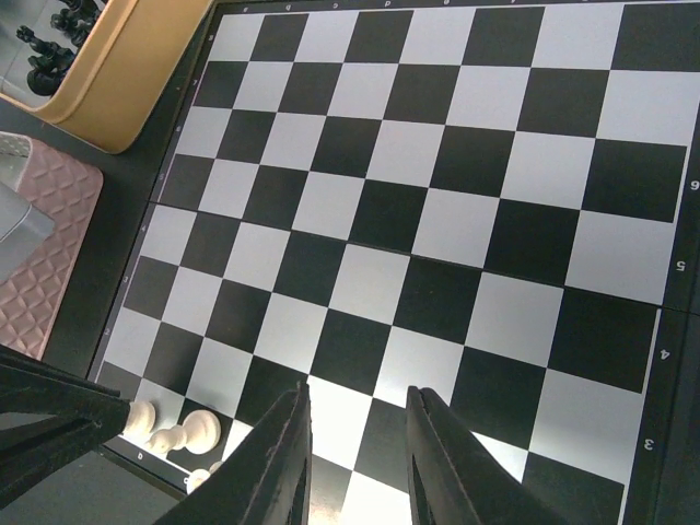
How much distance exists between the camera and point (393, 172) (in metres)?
0.20

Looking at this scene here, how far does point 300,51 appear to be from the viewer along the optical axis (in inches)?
9.49

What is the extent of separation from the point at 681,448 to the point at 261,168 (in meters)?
0.21

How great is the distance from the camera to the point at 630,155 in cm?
16.9

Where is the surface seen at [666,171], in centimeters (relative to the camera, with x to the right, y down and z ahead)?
(12.4, -3.6, 16.3)

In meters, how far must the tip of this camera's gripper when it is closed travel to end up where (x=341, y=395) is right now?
0.10

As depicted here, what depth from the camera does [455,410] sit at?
0.17 meters

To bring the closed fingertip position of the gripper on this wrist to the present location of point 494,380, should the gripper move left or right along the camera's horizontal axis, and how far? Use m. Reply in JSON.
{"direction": "right", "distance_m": 0.056}

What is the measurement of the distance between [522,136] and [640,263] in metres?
0.07

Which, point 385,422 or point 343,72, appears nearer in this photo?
point 385,422

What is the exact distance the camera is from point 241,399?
205 mm

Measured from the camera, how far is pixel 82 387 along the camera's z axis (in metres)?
0.19

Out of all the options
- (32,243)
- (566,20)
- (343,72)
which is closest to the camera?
(32,243)

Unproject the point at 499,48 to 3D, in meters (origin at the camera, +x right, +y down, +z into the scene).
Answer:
(0.072, -0.101, 0.199)

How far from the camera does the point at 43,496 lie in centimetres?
25.6

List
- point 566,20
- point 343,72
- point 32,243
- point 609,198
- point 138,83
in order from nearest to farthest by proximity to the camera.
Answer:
point 32,243 → point 609,198 → point 566,20 → point 343,72 → point 138,83

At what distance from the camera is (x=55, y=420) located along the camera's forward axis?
188 millimetres

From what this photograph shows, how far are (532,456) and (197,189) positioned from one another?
8.30 inches

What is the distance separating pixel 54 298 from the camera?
282mm

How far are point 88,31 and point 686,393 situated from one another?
429 mm

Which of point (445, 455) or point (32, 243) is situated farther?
point (32, 243)

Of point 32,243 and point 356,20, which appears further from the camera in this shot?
point 356,20

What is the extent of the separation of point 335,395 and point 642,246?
0.14 metres

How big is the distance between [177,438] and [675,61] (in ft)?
0.85

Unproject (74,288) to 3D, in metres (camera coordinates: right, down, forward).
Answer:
(-0.182, 0.016, 0.286)

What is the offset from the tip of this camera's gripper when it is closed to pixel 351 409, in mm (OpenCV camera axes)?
(0, 30, 90)

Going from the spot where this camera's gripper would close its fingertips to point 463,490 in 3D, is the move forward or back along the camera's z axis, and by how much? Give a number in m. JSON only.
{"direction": "back", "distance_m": 0.041}
